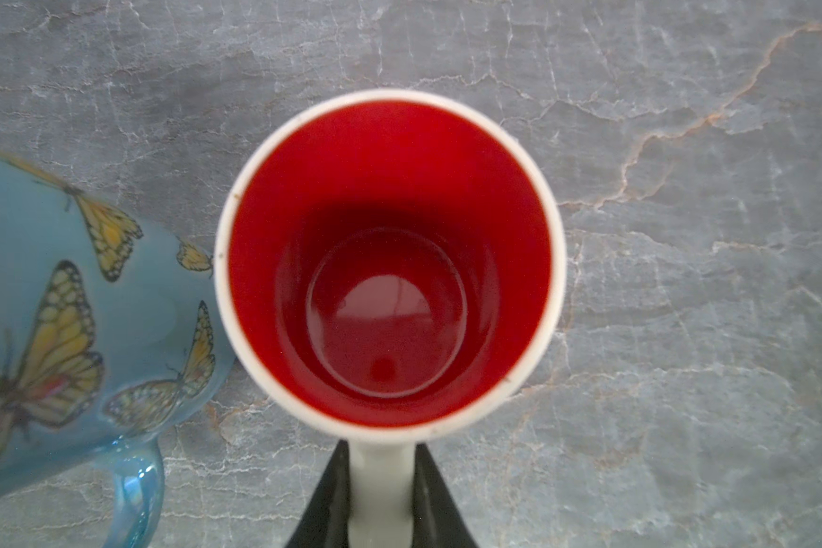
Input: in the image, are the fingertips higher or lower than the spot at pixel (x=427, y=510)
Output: higher
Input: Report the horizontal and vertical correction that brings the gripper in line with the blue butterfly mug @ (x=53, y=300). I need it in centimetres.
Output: left by 7.2 cm, then up by 5.1 cm
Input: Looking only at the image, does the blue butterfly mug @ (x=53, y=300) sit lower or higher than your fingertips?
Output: higher
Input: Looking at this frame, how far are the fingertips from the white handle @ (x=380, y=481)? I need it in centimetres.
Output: 1.5 cm
